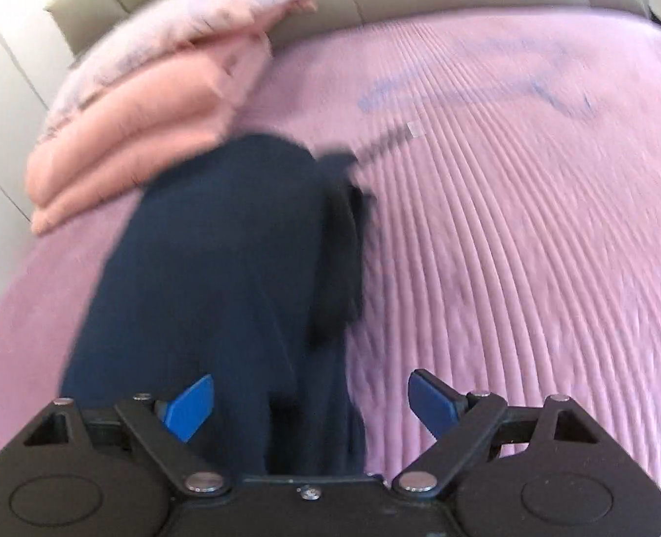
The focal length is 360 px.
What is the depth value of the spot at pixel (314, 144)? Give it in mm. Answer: 451
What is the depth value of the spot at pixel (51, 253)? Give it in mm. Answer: 560
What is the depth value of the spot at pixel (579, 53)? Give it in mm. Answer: 467
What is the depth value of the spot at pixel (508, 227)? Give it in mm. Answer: 257
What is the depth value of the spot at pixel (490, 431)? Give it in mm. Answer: 71
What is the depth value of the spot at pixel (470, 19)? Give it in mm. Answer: 675
